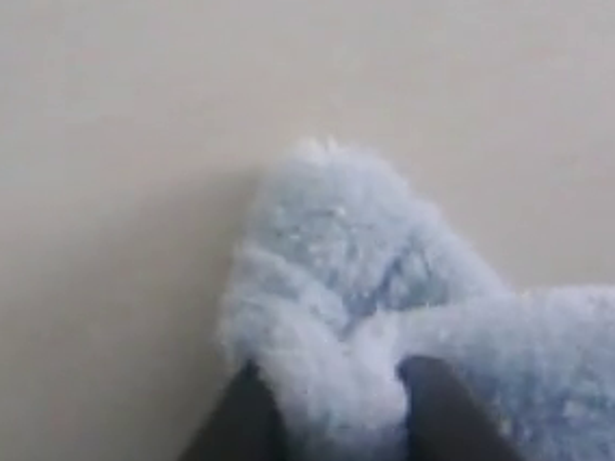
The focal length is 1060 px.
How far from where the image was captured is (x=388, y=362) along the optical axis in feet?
0.410

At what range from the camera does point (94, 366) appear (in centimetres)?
13.3

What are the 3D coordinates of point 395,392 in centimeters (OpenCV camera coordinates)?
(1.0, 1.8, 11.6)

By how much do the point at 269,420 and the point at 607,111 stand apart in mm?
80

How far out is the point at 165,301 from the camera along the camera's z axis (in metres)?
0.136

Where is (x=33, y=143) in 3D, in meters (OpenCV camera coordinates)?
(-0.034, -0.011, 0.133)

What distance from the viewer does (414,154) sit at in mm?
146

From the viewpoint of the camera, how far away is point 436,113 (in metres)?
0.147

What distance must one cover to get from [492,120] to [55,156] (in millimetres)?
60

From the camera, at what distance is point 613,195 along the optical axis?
0.153m

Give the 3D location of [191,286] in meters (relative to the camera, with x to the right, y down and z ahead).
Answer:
(-0.015, 0.007, 0.137)

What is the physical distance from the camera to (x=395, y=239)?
138 millimetres

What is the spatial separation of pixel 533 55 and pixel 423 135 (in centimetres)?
2.1

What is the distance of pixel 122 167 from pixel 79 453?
3.6 centimetres

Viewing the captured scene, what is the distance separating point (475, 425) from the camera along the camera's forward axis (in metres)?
0.099

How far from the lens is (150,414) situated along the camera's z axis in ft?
0.439

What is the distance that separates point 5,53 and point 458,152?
0.061 metres
